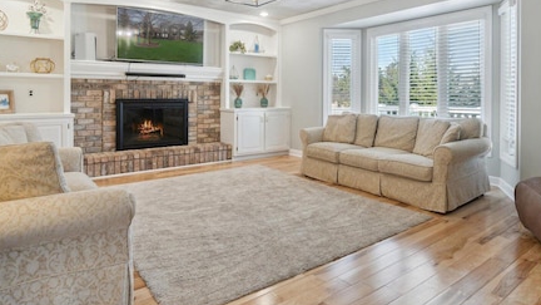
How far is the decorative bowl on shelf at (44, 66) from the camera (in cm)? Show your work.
Edge pixels: (30, 65), (55, 65)
Physical span ≈ 34.9 cm
Apparent span = 55 - 30 = 25 px
Focal length ≈ 360 px
Distance from the camera = focal length * physical span / apparent span = 360 * 34.9 / 25 = 502.6 cm
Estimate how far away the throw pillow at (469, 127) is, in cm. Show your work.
Edge pixels: (459, 124), (483, 124)
Physical span ≈ 27.2 cm
Apparent span = 483 - 459 = 24 px
Distance from the camera = focal length * physical span / apparent span = 360 * 27.2 / 24 = 408.0 cm
